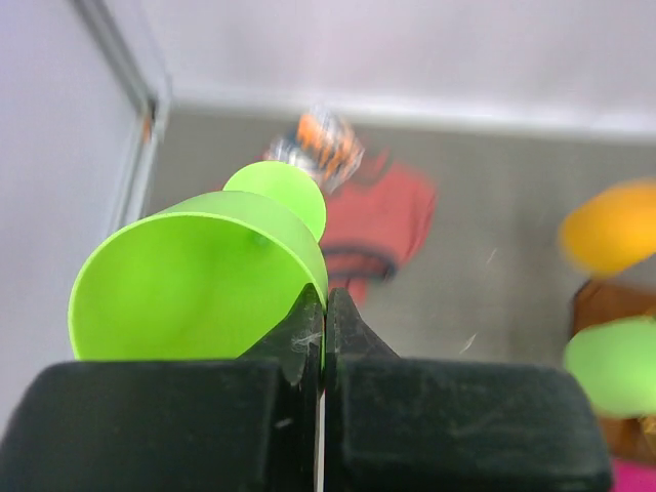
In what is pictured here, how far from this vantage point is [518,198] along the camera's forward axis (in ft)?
1.89

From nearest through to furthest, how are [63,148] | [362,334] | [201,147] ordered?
1. [362,334]
2. [63,148]
3. [201,147]

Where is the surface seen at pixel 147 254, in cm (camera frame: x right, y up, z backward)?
(-6.6, -0.3, -14.6)

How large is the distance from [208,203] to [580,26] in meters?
0.55

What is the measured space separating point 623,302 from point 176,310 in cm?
57.2

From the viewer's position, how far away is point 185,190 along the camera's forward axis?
564mm

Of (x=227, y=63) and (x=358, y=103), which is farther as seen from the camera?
(x=358, y=103)

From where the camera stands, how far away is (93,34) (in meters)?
0.48

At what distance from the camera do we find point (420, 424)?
0.03 m

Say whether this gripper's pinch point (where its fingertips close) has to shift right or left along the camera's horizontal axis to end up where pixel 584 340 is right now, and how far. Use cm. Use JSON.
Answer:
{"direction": "right", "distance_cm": 24.8}

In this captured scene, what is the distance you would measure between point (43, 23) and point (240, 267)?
1.350 feet

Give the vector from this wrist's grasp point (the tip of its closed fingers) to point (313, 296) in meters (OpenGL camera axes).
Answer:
(-0.003, 0.001, 0.022)

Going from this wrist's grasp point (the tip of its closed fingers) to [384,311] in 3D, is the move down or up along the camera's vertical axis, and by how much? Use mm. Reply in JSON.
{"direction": "down", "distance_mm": 63}

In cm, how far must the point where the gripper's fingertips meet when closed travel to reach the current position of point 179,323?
6.0

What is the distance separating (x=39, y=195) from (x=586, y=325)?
0.66m

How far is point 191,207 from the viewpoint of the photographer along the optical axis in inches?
4.65

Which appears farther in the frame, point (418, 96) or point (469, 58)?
point (418, 96)

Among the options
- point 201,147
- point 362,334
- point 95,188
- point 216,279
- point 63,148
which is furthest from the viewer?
point 201,147

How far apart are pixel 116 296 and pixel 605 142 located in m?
0.72

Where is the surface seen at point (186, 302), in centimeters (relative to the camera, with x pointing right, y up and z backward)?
(-5.9, -2.3, -16.6)

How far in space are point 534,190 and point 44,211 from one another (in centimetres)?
62.8

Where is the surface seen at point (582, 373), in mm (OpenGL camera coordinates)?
(236, -117, -368)

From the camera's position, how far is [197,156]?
0.58 metres

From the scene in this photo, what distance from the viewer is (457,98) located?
595 millimetres

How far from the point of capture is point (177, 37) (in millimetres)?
517

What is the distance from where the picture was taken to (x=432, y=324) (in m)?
0.51

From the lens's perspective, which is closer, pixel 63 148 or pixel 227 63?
pixel 63 148
